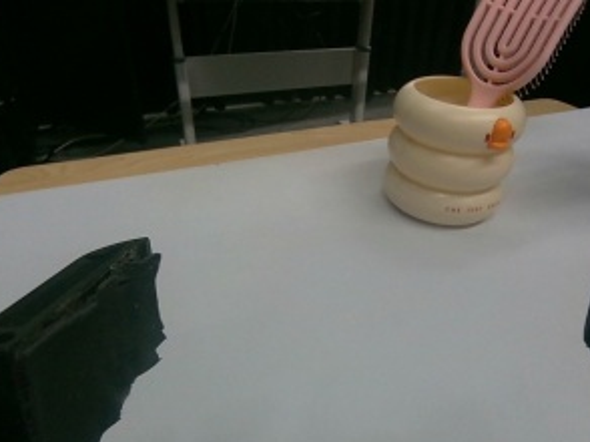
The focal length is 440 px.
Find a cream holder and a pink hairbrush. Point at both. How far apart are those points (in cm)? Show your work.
Cream holder: pixel (450, 141), depth ~ 31.5 cm
Pink hairbrush: pixel (516, 33), depth ~ 32.3 cm
Offset across the image ~ 9.8 cm
Depth offset = 32.3 - 31.5 = 0.8 cm
Total distance = sqrt(offset across the image**2 + depth offset**2) = sqrt(9.8**2 + 0.8**2) = 9.8 cm
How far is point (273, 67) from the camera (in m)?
1.744
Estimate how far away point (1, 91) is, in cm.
147.7
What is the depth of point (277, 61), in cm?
173.6
